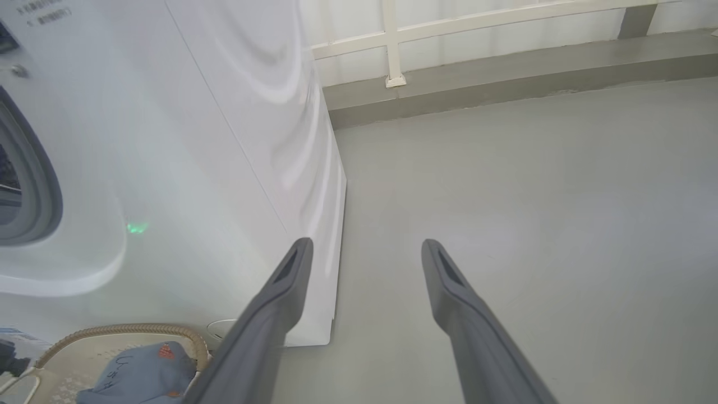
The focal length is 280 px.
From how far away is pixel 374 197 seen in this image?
25.82 inches

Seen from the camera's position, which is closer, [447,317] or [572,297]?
[447,317]

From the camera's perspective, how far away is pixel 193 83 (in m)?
0.184

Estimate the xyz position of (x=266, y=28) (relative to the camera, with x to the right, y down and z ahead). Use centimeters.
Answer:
(-10.7, -19.9, 30.9)

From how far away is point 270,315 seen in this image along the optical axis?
7.0 cm

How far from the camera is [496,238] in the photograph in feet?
1.664

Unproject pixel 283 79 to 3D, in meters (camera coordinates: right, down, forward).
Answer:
(-0.097, -0.157, 0.348)

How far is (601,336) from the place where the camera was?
356 millimetres

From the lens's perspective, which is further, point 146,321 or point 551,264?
point 551,264

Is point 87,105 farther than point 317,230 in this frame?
No

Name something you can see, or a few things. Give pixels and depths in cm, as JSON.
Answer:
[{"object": "white railing", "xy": [393, 44], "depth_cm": 82.4}]

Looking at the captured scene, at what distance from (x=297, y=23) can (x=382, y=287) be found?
1.496ft

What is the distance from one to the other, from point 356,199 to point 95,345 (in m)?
0.523

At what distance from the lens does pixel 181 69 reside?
0.174m

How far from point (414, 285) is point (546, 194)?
13.44 inches

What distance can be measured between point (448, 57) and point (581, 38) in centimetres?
45.4

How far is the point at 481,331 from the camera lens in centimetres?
6.5

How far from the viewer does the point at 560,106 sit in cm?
76.6
